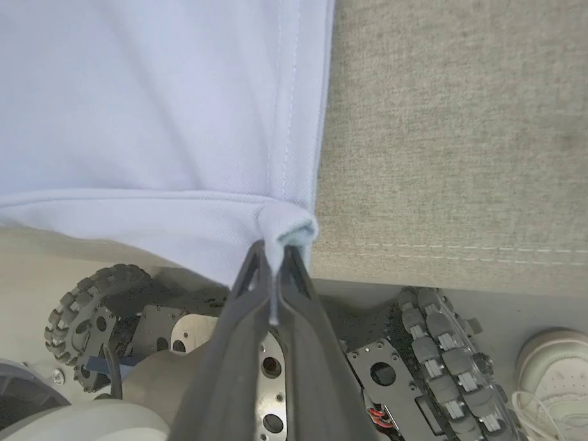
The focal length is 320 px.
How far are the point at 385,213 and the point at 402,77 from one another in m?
0.053

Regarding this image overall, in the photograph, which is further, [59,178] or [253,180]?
[59,178]

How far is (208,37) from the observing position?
0.422 ft

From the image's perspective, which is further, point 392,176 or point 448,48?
point 392,176

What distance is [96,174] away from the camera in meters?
0.159

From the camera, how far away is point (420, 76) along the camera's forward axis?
11.7cm

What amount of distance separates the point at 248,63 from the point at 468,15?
77 millimetres

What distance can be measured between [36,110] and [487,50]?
22.2 cm

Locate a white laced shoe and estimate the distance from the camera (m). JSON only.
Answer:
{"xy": [569, 374], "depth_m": 0.395}

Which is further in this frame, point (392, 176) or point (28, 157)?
point (28, 157)

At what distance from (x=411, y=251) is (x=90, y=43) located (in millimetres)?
187

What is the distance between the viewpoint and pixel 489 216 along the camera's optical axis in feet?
0.426

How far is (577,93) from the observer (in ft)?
0.344

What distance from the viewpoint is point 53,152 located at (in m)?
0.166

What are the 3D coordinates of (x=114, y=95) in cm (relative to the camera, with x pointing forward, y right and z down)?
(15.0, -9.0, -6.3)

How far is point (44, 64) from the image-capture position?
0.530ft

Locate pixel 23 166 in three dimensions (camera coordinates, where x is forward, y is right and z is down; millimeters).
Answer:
(174, -164, -33)

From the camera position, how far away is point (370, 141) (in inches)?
5.08
